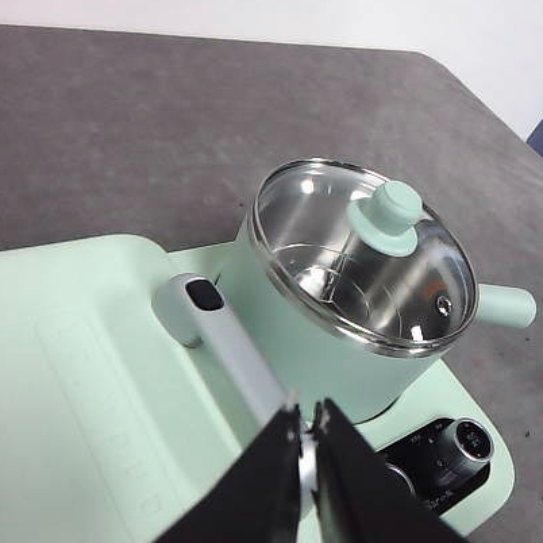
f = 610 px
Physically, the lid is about 15.0 cm in length.
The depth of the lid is 38.2 cm.
